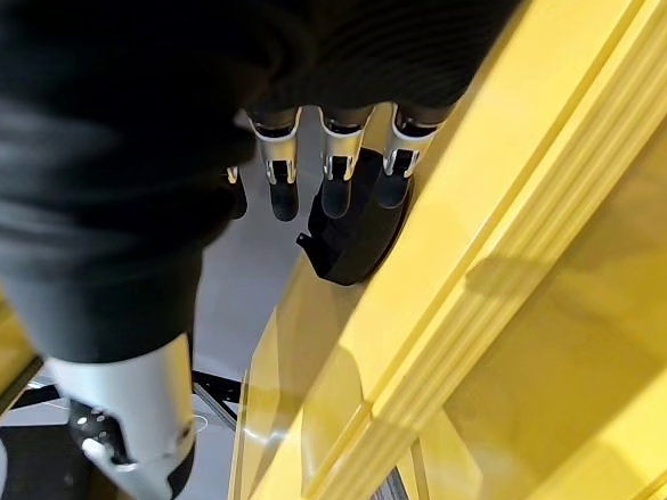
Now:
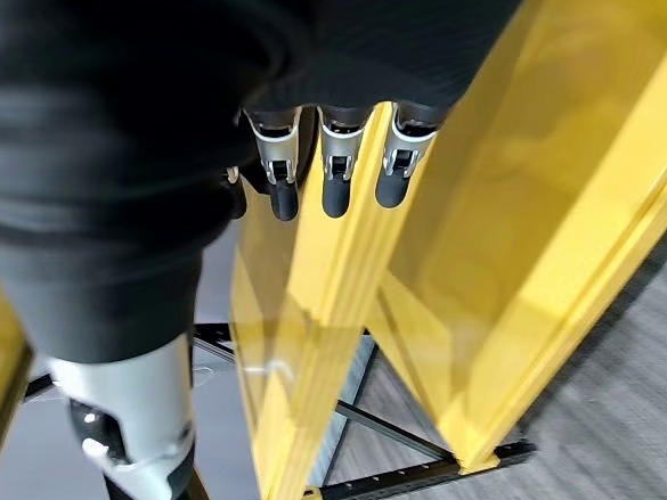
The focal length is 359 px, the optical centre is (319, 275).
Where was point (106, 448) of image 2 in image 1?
on the gripper
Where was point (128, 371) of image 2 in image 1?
on the gripper
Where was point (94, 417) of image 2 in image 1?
on the gripper
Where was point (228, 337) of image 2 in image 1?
[236, 398]
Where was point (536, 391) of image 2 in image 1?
out of view
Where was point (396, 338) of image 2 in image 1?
[414, 455]
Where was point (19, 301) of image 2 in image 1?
on the gripper
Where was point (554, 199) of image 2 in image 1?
[637, 359]
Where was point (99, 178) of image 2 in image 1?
on the gripper
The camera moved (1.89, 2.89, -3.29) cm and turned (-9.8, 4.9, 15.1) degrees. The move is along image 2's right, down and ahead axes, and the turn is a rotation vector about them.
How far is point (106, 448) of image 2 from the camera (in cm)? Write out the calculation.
In image 1: it moves with the camera, so can't triangulate
Depth ≈ 8.5 cm
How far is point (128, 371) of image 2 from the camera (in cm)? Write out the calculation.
In image 1: it moves with the camera, so can't triangulate
Depth ≈ 7.4 cm
